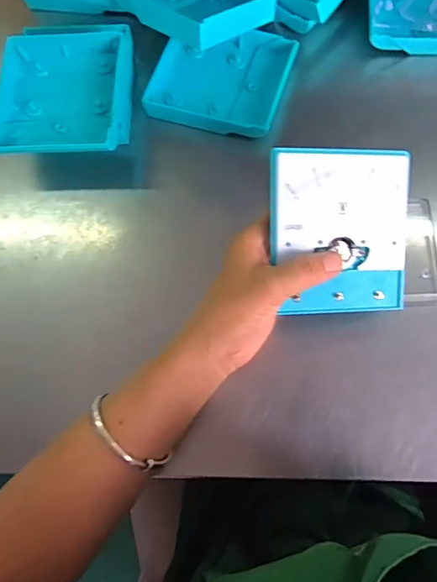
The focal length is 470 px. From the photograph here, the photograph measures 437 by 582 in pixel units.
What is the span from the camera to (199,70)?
0.434m

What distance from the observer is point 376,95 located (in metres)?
0.429

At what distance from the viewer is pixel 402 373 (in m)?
0.355

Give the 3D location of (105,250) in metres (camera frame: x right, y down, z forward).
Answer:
(-0.094, -0.035, 0.406)

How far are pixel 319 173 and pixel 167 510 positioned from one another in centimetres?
40.2

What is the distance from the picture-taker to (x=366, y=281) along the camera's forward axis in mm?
328

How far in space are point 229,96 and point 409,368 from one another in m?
0.284

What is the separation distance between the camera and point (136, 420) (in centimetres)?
30.9

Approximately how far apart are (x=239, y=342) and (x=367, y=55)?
1.060 feet

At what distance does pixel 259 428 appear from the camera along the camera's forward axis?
37.3cm

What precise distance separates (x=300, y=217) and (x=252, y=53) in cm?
21.5

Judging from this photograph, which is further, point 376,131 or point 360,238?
point 376,131

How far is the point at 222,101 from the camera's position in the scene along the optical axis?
42.0 cm

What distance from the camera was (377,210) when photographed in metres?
0.315

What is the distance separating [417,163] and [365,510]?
309 millimetres

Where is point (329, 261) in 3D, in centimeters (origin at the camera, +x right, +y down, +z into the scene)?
(7.5, -2.0, 30.9)

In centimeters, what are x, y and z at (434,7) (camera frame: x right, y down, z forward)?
(20.4, -26.9, 41.0)

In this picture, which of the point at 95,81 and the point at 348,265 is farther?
the point at 95,81

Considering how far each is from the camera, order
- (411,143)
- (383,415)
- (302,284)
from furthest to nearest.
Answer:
(411,143)
(383,415)
(302,284)

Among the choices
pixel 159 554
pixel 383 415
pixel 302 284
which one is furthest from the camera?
pixel 159 554

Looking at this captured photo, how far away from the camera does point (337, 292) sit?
0.327m

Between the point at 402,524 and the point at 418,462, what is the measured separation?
9.3 centimetres
